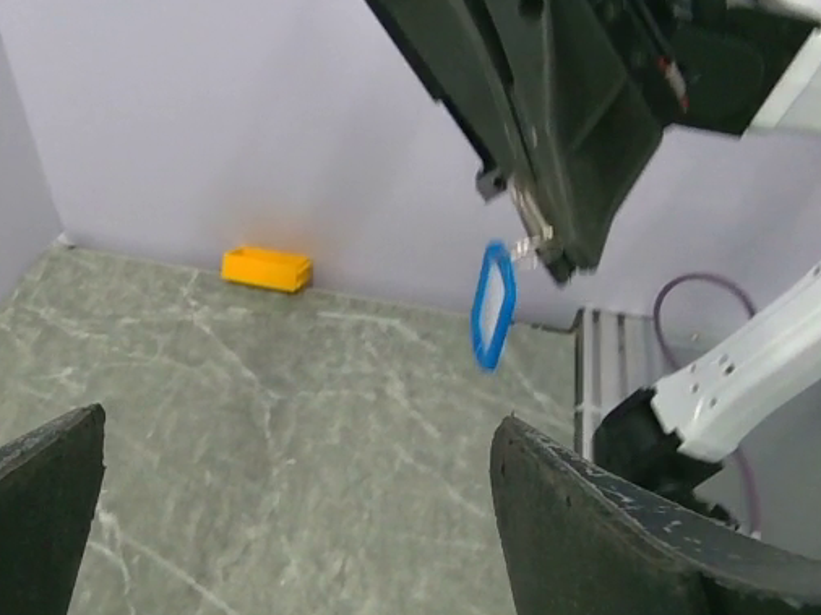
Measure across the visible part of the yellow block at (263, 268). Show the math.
Real span: about 11.2 cm
Edge pixels: (222, 262), (310, 276)
Apparent span = sqrt((310 - 222)^2 + (276 - 262)^2) = 89 px
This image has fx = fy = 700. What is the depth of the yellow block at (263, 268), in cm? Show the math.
Depth = focal length * real span / apparent span = 700 * 11.2 / 89 = 88.1 cm
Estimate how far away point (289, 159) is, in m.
0.822
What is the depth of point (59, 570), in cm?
12.5
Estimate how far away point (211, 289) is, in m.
0.900
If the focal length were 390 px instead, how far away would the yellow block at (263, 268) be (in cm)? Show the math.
Depth = focal length * real span / apparent span = 390 * 11.2 / 89 = 49.1 cm
